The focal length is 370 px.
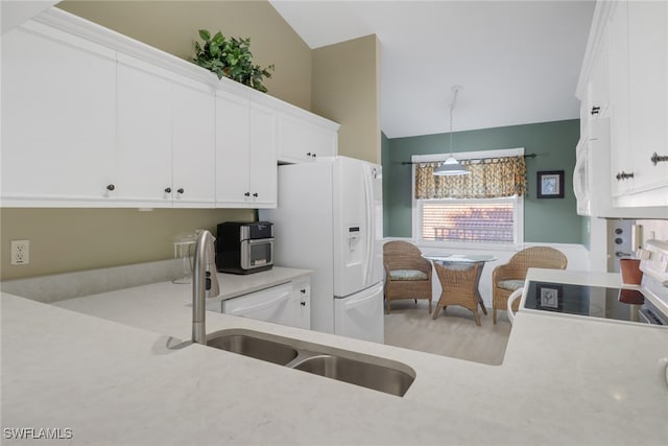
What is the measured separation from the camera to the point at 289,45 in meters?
3.60

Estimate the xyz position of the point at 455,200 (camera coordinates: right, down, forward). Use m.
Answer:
(1.77, -0.33, 5.32)

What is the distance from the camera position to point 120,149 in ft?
6.02

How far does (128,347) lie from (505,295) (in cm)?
416

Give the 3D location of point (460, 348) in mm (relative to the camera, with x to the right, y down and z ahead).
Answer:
(1232, 1216, 3555)

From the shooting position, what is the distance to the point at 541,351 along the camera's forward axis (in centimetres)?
109

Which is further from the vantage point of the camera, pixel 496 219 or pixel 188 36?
pixel 496 219

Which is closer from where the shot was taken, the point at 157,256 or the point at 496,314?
the point at 157,256

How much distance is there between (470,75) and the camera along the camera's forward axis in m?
3.82

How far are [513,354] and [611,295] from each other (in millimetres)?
1149

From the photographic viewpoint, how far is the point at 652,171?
1064mm

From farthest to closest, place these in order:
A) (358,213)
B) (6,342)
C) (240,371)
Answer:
(358,213), (6,342), (240,371)

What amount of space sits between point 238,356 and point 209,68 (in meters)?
2.11

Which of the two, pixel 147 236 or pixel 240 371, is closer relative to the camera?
pixel 240 371

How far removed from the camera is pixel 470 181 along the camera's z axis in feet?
17.0

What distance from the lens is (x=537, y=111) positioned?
14.8 feet

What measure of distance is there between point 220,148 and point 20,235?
1150 mm

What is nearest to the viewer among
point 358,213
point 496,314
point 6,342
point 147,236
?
point 6,342

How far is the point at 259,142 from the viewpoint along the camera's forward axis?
2.74m

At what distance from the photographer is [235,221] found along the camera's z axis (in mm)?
2832

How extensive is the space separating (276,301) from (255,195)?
818 mm

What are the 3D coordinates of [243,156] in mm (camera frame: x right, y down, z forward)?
(-643, -476, 2605)

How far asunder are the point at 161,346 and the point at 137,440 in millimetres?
386
